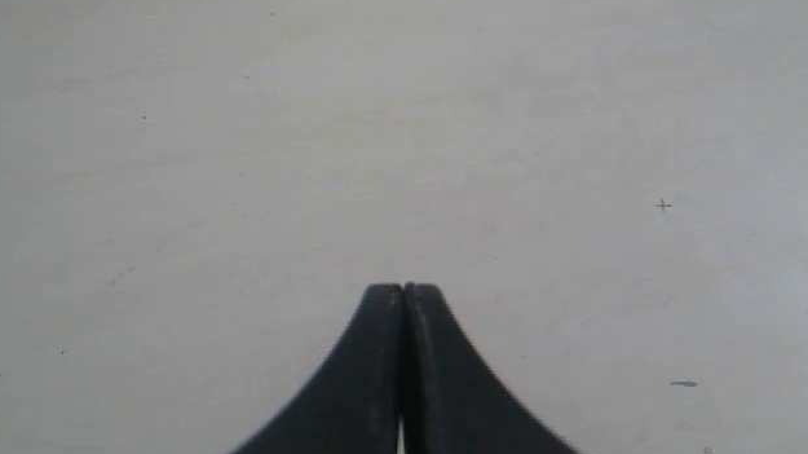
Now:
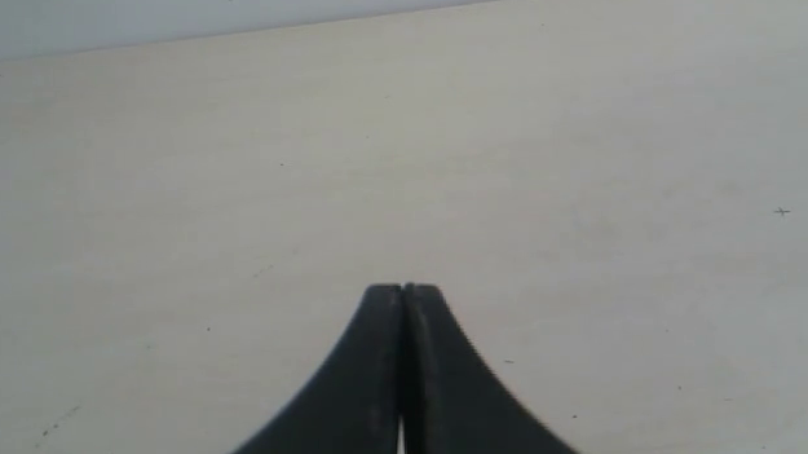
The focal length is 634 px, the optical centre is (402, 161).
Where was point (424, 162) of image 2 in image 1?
[311, 121]
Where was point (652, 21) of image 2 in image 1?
out of view
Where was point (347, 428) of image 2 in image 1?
on the gripper
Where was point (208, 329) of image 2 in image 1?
[65, 351]
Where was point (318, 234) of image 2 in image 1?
[187, 225]
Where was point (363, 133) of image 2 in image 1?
[245, 73]
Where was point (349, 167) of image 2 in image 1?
[226, 126]
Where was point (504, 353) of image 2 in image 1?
hidden
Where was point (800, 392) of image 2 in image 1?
[631, 430]
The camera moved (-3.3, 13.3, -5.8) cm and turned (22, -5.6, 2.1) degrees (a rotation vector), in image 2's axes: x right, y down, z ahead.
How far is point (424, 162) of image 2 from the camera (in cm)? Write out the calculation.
In image 1: (311, 121)
Lens distortion: small
Corrected for the turn = (311, 121) rotated by (-22, 5.6, -2.1) degrees = (374, 374)
Disparity in y = 374 − 162 = 212 px
Pixels from centre = 374 − 161 = 213 px
Depth = (focal length × move down − pixels from centre × move ahead) / disparity = (634 × 13.3 − 213 × (-5.8)) / 212 = (8432.2 − (-1235.4)) / 212 = 9667.6 / 212 = 45.6 cm
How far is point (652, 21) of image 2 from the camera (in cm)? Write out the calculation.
In image 1: out of view, so can't triangulate
Depth ≈ 62.9 cm
